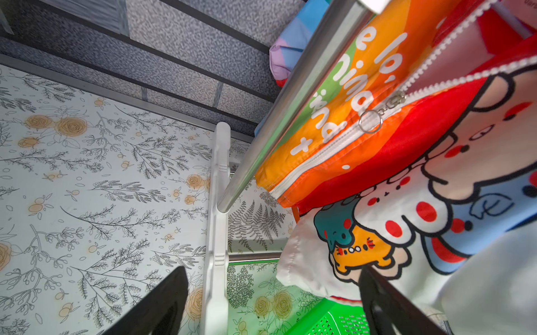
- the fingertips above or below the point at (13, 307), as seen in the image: Above
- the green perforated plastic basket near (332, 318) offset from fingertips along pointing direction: 14 centimeters
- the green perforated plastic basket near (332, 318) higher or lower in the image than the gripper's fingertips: Lower
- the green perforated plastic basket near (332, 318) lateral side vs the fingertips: Right
